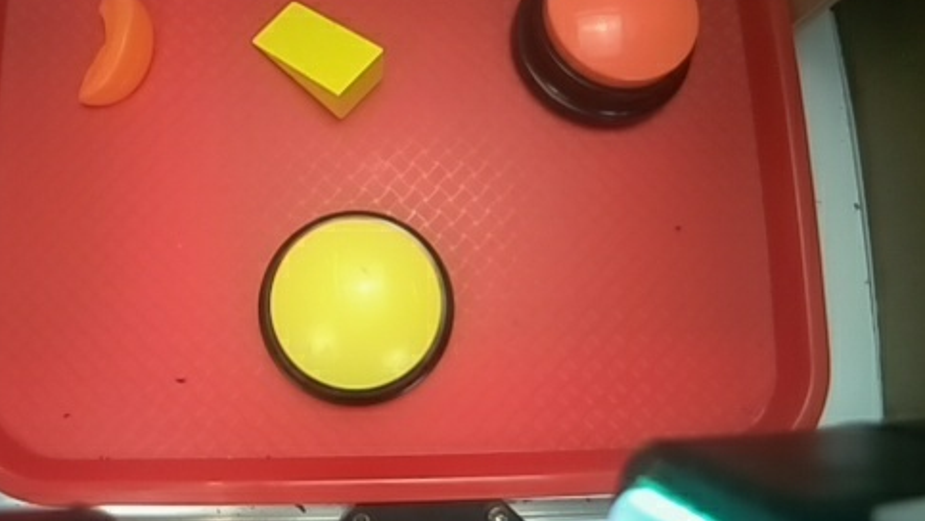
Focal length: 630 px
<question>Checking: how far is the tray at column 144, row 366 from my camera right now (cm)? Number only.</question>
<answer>29.0</answer>
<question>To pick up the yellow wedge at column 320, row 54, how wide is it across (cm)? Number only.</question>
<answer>3.3</answer>
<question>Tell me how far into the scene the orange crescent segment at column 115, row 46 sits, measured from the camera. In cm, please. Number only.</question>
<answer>28.4</answer>
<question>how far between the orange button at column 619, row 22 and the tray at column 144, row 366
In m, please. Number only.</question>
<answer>0.261</answer>
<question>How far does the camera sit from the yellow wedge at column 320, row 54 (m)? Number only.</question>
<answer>0.281</answer>
